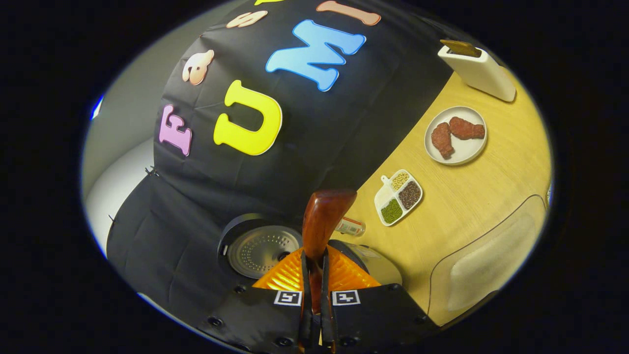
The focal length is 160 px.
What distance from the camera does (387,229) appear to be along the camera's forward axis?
43.3cm

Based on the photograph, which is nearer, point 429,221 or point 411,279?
point 411,279

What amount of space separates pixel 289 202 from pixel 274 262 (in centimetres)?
52.5

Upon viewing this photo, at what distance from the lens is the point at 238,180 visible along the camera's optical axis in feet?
2.688

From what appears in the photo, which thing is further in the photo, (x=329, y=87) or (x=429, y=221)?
(x=329, y=87)

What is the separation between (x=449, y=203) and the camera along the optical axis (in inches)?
10.73

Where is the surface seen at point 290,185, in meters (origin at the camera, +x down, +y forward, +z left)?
(0.031, 0.809, 0.138)

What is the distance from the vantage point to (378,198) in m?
0.540

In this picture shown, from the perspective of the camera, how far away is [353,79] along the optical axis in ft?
1.624

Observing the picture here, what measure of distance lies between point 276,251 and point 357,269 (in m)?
0.330

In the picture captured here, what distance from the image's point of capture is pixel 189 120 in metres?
0.640

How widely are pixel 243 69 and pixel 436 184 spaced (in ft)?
2.924

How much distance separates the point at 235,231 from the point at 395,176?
514 mm

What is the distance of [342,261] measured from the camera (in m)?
0.106

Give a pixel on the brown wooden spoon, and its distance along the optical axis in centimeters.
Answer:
(322, 219), 9.9 centimeters

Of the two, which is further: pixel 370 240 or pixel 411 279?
pixel 370 240

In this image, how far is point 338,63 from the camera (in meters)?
0.449

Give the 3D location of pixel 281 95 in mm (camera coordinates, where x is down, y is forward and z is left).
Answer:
(-399, 559, 146)
